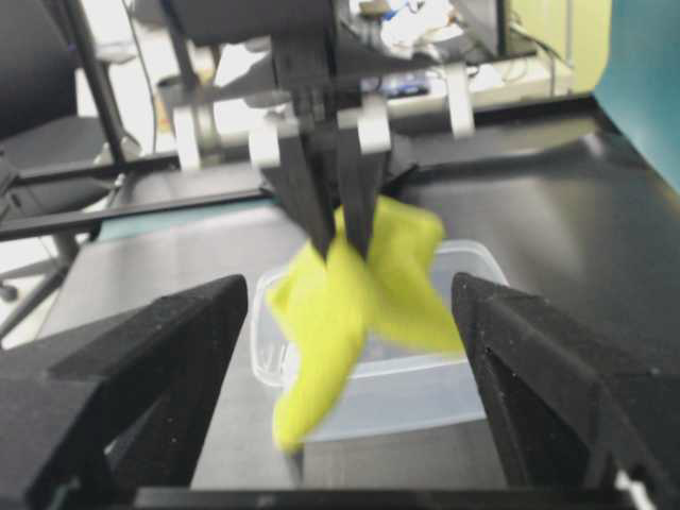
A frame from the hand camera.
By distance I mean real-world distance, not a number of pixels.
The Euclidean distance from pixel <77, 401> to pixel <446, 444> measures 46.5 cm.
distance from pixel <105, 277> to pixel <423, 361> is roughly 41.0 cm
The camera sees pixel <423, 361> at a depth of 47.9 cm.
